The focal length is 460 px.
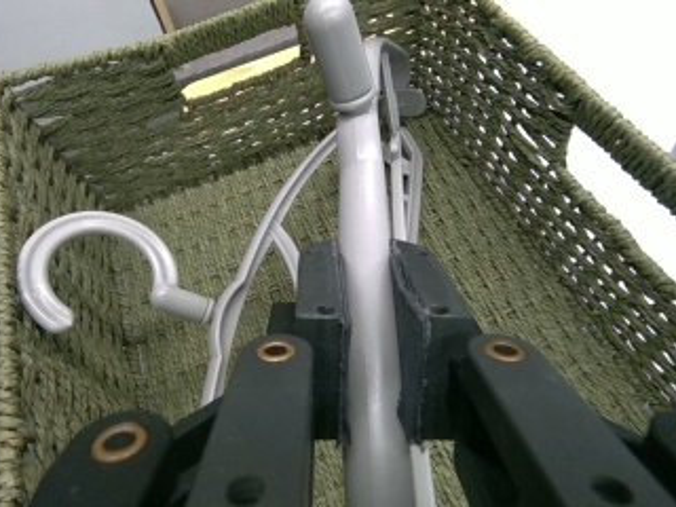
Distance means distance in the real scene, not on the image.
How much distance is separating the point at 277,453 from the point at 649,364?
24.2 centimetres

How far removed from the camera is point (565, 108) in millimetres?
215

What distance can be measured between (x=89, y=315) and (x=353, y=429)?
200 mm

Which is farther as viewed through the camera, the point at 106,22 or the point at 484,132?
the point at 106,22

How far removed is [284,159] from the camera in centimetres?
33.9

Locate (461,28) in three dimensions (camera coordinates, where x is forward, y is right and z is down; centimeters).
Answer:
(26.7, 7.1, -13.0)

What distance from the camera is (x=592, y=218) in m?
0.229

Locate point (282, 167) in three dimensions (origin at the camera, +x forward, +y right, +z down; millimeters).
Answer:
(335, -41, -63)

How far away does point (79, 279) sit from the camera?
0.238 metres

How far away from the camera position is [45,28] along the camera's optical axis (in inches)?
43.35

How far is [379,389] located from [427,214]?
23.1 centimetres

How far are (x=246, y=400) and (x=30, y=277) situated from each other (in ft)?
0.520

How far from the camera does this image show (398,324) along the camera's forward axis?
9.4 cm

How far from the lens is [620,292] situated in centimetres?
23.0

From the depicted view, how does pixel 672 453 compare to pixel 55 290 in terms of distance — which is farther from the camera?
pixel 55 290

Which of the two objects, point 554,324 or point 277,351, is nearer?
point 277,351

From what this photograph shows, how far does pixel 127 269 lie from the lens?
0.298 metres

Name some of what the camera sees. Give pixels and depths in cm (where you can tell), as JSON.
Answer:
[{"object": "basket", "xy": [81, 263], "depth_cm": 24.9}, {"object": "hanger", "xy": [366, 263]}]
